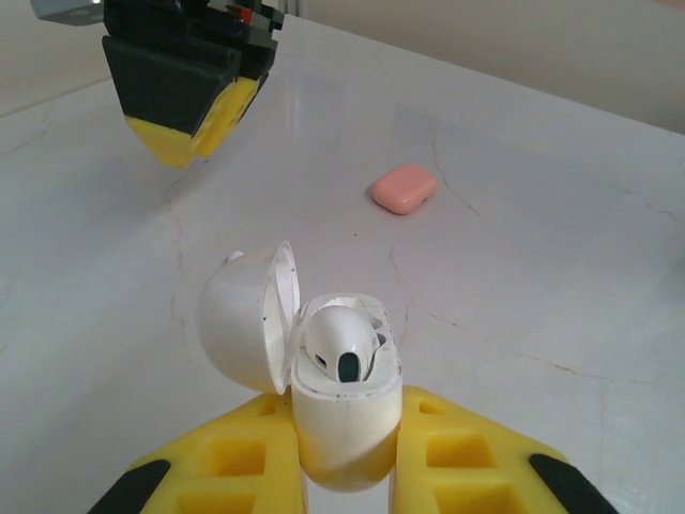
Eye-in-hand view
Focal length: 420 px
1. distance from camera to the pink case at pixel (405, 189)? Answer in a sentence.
By my estimate, the pink case at pixel (405, 189) is 0.374 meters from the camera.
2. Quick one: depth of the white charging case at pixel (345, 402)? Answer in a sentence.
The range from the camera to the white charging case at pixel (345, 402) is 0.067 meters.
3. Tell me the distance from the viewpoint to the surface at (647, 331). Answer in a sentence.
The distance between the lens and the surface at (647, 331) is 0.304 meters.
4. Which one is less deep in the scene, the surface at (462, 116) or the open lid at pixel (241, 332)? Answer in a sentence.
Measured from the camera, the closer of the surface at (462, 116) and the open lid at pixel (241, 332) is the open lid at pixel (241, 332).
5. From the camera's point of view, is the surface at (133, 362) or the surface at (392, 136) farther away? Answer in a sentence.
Depth comparison of the surface at (392, 136) and the surface at (133, 362): the farther is the surface at (392, 136).
